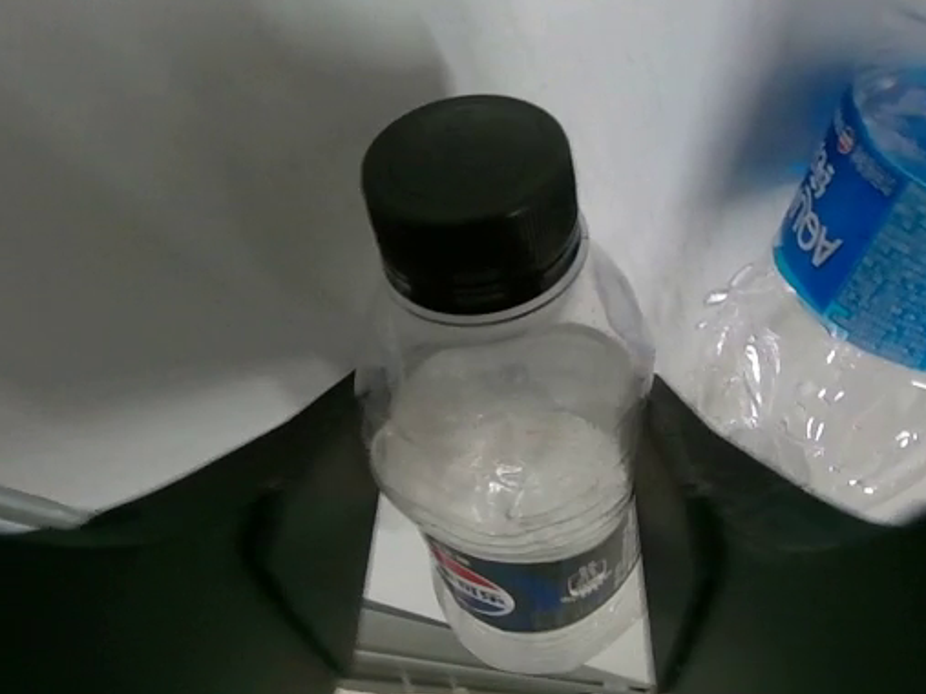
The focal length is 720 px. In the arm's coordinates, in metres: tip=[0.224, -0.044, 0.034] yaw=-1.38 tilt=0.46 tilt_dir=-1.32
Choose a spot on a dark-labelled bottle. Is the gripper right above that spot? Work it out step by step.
Dark-labelled bottle: at (503, 481)
Going straight down, the gripper lands at: (508, 385)
Gap right in the picture ≈ -0.014 m
Gap up in the picture ≈ 0.020 m (measured parallel to the ground, though from here the point appears below the landing spot)
Picture right, in the arm's axes = (cos(yaw), sin(yaw)) = (cos(-1.38), sin(-1.38)) = (0.190, -0.982)
Picture up, in the arm's axes = (-sin(yaw), cos(yaw)) = (0.982, 0.190)
Move = gap right × picture right + gap up × picture up = -0.014 × (0.190, -0.982) + 0.020 × (0.982, 0.190) = (0.017, 0.018) m
Goal = tip + move = (0.224, -0.044) + (0.017, 0.018) = (0.241, -0.026) m
Distance to move = √(0.017² + 0.018²) = 0.025 m
Lined up (within 0.02 m)? 0.025 ≥ 0.02, so no
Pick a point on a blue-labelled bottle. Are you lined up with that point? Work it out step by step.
Blue-labelled bottle: at (923, 225)
Going straight down, the gripper lands at: (508, 385)
Gap right in the picture ≈ 0.073 m
Gap up in the picture ≈ 0.035 m
Picture right, in the arm's axes = (cos(yaw), sin(yaw)) = (cos(-1.38), sin(-1.38)) = (0.190, -0.982)
Picture up, in the arm's axes = (-sin(yaw), cos(yaw)) = (0.982, 0.190)
Move = gap right × picture right + gap up × picture up = 0.073 × (0.190, -0.982) + 0.035 × (0.982, 0.190) = (0.048, -0.065) m
Goal = tip + move = (0.224, -0.044) + (0.048, -0.065) = (0.272, -0.109) m
Distance to move = √(0.048² + (-0.065)²) = 0.081 m
Lined up (within 0.02 m)? 0.081 ≥ 0.02, so no
